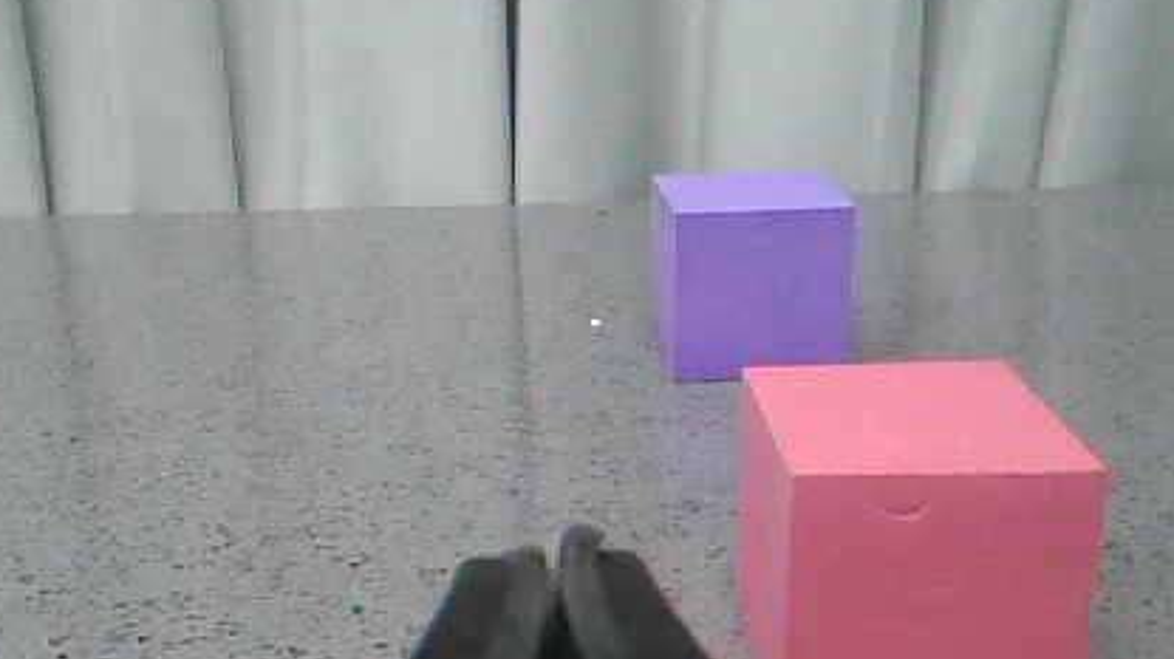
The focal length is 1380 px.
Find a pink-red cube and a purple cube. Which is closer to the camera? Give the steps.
Pink-red cube: pixel (920, 502), depth ≈ 25.6 cm
Purple cube: pixel (751, 247), depth ≈ 45.5 cm
Compare the depths: 25.6 < 45.5
Closer: pink-red cube
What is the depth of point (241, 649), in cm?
31.6
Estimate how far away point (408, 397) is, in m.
0.461
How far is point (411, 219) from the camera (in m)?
0.687
